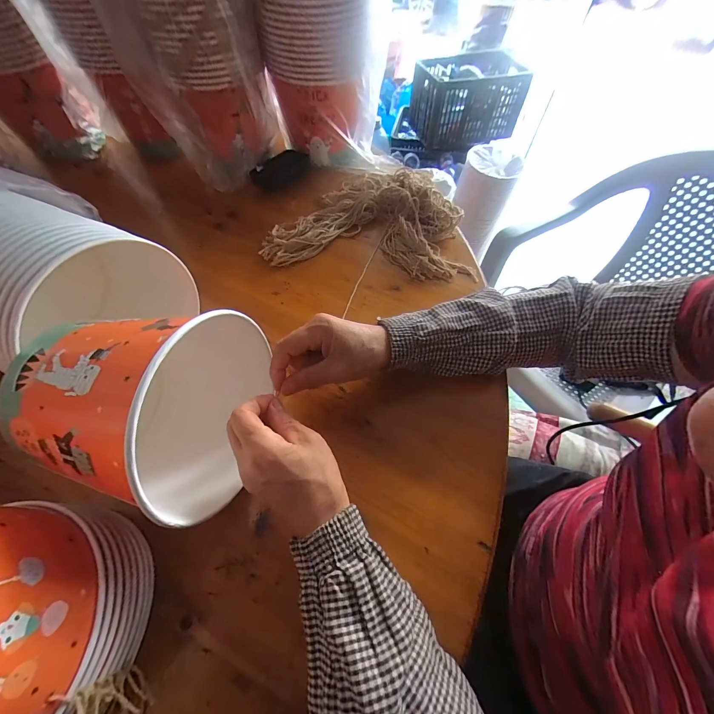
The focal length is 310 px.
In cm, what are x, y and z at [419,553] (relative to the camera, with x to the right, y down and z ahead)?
(5.4, 17.1, 27.2)

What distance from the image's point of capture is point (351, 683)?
17.9cm

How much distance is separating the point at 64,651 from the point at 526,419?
68.2cm

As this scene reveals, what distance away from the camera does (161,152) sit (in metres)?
0.588

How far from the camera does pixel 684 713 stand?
0.493 feet

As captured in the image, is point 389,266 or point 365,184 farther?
point 365,184

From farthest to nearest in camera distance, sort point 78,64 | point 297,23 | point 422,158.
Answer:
point 422,158 → point 78,64 → point 297,23

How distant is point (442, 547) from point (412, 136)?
190.9 centimetres

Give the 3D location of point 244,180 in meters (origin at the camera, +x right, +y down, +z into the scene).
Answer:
(-0.191, -0.301, 0.534)

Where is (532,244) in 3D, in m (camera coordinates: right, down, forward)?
(0.473, -0.305, 0.846)

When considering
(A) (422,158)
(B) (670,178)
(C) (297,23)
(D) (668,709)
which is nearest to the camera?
(D) (668,709)

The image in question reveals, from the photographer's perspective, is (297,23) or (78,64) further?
(78,64)

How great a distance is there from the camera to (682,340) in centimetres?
24.0

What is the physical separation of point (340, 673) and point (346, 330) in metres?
0.233

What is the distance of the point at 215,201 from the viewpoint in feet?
1.755

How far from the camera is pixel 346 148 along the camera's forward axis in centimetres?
52.7

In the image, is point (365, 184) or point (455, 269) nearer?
point (455, 269)

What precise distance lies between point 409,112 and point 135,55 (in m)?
1.516

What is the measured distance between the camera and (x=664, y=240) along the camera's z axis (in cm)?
72.8

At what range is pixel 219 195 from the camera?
1.758ft

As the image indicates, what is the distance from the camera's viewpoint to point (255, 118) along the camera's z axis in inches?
18.60

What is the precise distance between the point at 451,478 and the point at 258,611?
0.653 feet

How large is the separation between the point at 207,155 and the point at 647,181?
3.061 ft
